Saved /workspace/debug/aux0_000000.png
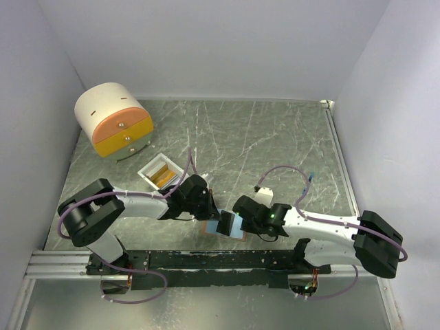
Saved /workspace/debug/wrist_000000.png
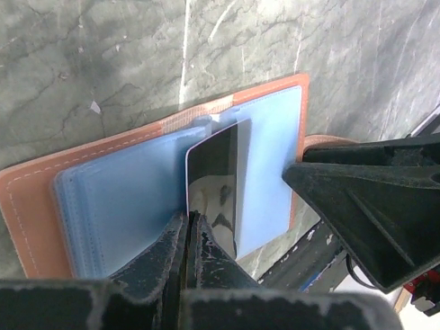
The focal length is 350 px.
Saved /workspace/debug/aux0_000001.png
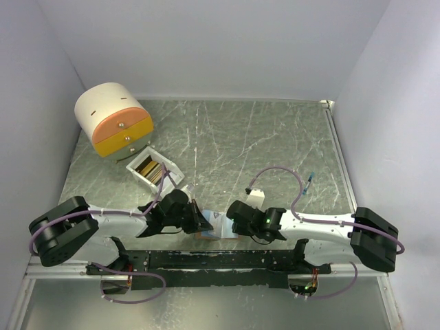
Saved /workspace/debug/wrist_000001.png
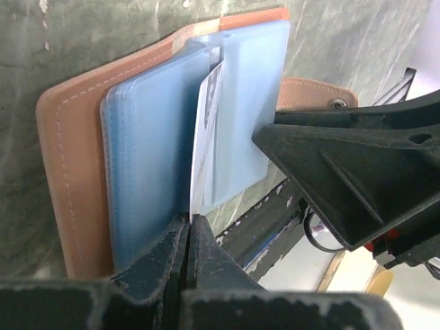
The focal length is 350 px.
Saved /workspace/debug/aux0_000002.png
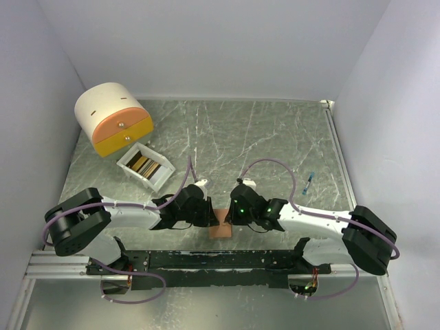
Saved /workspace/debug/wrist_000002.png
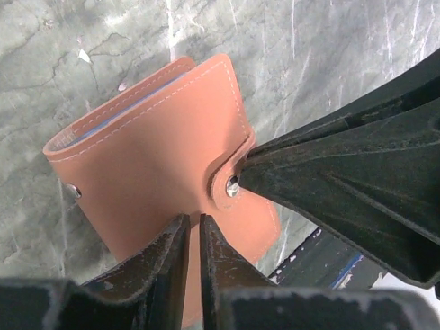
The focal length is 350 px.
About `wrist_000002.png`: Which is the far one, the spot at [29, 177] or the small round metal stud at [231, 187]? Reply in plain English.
Seen from the camera, of the spot at [29, 177] and the small round metal stud at [231, 187] the further one is the small round metal stud at [231, 187].
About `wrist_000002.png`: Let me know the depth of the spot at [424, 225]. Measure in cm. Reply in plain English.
The depth of the spot at [424, 225] is 11.6 cm.
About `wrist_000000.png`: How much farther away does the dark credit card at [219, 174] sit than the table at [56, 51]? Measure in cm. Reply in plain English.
The depth gap between the table at [56, 51] and the farther dark credit card at [219, 174] is 6.3 cm.
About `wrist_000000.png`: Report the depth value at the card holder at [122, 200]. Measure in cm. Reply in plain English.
As far as I can tell, the card holder at [122, 200] is 13.6 cm from the camera.
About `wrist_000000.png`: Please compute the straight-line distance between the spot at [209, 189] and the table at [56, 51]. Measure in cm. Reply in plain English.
The distance of the spot at [209, 189] from the table at [56, 51] is about 8.7 cm.
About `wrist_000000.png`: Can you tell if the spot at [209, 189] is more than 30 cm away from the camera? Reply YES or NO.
NO
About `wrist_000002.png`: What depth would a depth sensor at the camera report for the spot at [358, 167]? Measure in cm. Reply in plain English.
Along the camera's viewing axis, the spot at [358, 167] is 12.2 cm out.
